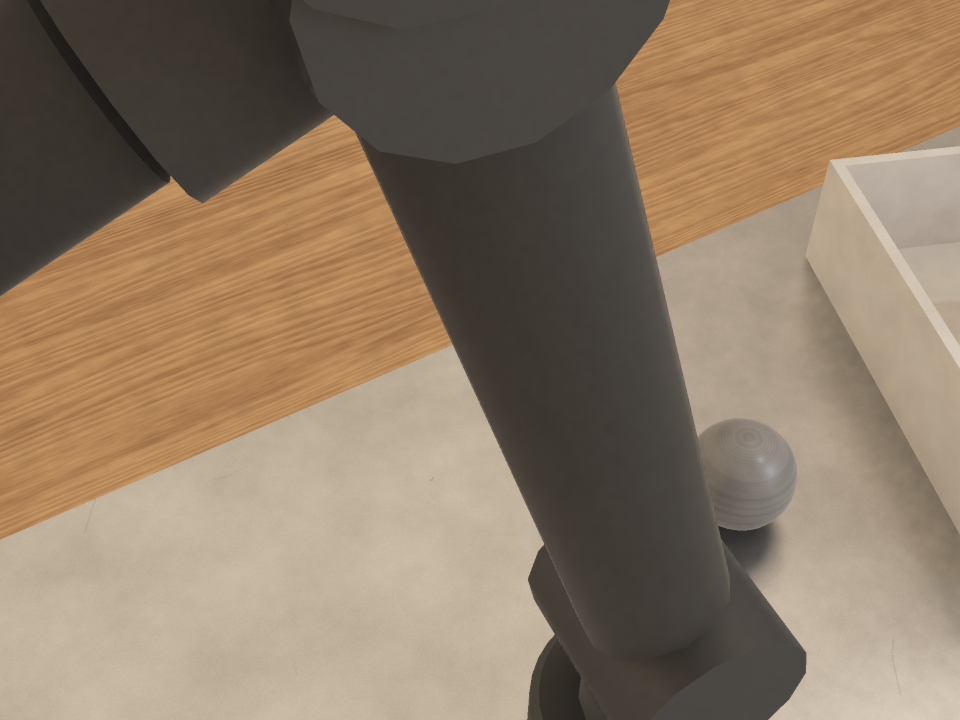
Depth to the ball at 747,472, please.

about 620 millimetres

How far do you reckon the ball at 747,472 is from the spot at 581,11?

about 416 millimetres

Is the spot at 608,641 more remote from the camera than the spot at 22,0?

yes

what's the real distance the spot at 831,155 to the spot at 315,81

about 2345 millimetres

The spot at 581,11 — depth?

about 237 millimetres

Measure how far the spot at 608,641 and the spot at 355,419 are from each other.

about 281 millimetres

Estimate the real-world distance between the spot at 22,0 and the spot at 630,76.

about 2474 millimetres

